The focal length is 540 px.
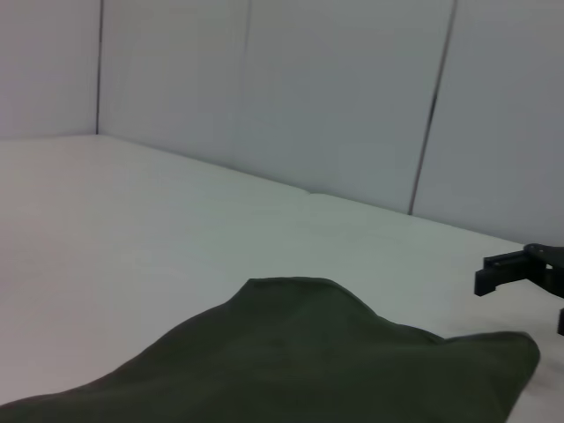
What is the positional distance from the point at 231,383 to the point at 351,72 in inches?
25.69

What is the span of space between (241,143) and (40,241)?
49.9 centimetres

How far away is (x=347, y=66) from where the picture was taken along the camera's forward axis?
88.4 centimetres

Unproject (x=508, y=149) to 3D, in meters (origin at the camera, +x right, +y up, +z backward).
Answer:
(0.339, 0.095, -0.790)

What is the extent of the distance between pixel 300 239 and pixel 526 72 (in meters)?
0.40

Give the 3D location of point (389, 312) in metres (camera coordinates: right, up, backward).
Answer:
(0.108, -0.094, -0.514)

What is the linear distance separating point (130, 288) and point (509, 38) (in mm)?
620

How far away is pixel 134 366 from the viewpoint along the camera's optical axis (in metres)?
0.37

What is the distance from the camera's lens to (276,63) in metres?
0.95

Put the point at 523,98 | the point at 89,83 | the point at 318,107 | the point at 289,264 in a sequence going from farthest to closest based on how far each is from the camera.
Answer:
the point at 89,83
the point at 318,107
the point at 523,98
the point at 289,264

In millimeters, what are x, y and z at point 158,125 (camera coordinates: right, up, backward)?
(-241, 183, -1105)

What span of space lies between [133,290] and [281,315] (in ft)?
0.46

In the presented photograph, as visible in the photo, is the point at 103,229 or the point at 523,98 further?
the point at 523,98

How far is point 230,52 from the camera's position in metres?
0.99

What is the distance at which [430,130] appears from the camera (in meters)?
0.84

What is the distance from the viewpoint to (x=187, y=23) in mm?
1023

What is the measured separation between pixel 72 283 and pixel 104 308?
0.06 meters

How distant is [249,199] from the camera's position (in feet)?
2.78

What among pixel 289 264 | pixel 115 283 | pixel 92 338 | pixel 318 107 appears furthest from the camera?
pixel 318 107

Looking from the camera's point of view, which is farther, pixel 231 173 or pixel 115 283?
pixel 231 173

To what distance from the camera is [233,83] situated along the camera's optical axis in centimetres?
99.8

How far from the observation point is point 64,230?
0.62 meters

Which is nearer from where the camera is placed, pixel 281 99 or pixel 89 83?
pixel 281 99
